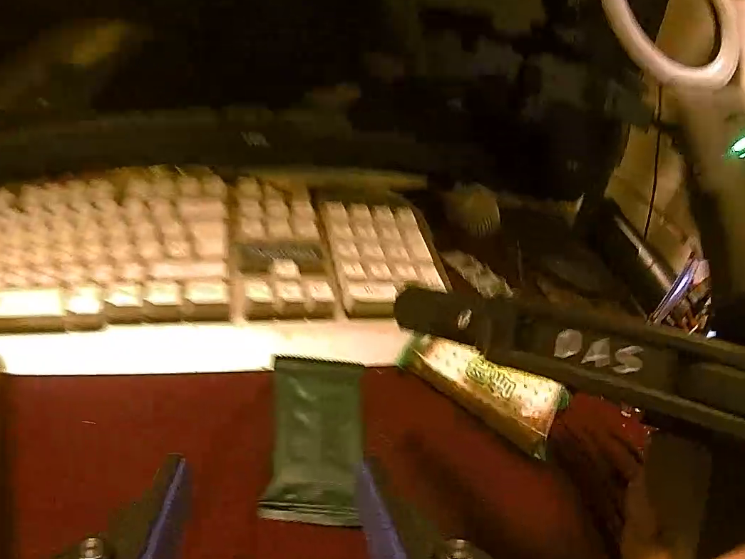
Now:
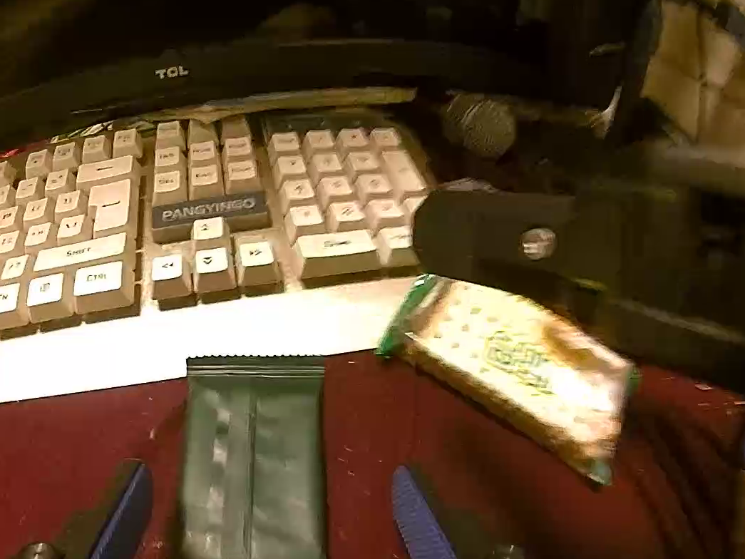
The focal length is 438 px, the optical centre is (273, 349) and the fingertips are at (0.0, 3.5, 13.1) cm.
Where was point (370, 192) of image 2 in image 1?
[394, 256]
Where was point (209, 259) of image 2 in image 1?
[288, 289]
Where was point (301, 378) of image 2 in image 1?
[351, 377]
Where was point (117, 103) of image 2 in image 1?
[195, 150]
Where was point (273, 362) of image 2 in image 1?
[332, 365]
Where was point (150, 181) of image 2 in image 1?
[235, 222]
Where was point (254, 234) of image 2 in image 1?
[317, 276]
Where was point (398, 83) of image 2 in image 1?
[417, 171]
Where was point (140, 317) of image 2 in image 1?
[230, 323]
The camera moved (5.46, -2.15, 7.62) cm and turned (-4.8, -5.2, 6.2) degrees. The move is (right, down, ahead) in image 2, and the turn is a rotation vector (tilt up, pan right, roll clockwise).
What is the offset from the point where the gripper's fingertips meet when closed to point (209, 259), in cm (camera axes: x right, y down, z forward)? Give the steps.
In image 1: (288, 289)
Lens distortion: small
Without the rotation = (288, 289) rotated by (4.8, 5.2, -6.2) degrees = (320, 247)
Shift in x = 320 − 209 = 111 px
Pixels from centre = 320 − 273 = 47 px
Depth = (focal length × move right − pixels from centre × move ahead) / shift = (438 × 5.46 − 47 × 7.62) / 111 = (2391.48 − 358.14) / 111 = 2033.34 / 111 = 18.3 cm
Right of the camera = (x − centre x) × depth / focal length = (209 − 273) × 18.3 / 438 = -2.7 cm
Down from the camera = (y − centre y) × depth / focal length = (259 − 349) × 18.3 / 438 = -3.8 cm
From the fingertips = (right, down, depth) − fingertips = (-2.7, -3.8, 18.3) − (0.0, 3.5, 13.1) = (-2.7, -7.3, 5.2) cm
Would the fingertips close on that exact spot? no
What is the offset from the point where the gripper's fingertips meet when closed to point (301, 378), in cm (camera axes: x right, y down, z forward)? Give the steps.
In image 1: (351, 377)
Lens distortion: small
Without the rotation = (351, 377) rotated by (4.8, 5.2, -6.2) degrees = (393, 330)
Shift in x = 393 − 301 = 92 px
Pixels from centre = 393 − 273 = 120 px
Depth = (focal length × move right − pixels from centre × move ahead) / shift = (438 × 5.46 − 120 × 7.62) / 92 = (2391.48 − 914.4) / 92 = 1477.08 / 92 = 16.1 cm
Right of the camera = (x − centre x) × depth / focal length = (301 − 273) × 16.1 / 438 = 1.0 cm
Down from the camera = (y − centre y) × depth / focal length = (378 − 349) × 16.1 / 438 = 1.1 cm
From the fingertips = (right, down, depth) − fingertips = (1.0, 1.1, 16.1) − (0.0, 3.5, 13.1) = (1.0, -2.4, 3.0) cm
Would the fingertips close on that exact spot? no
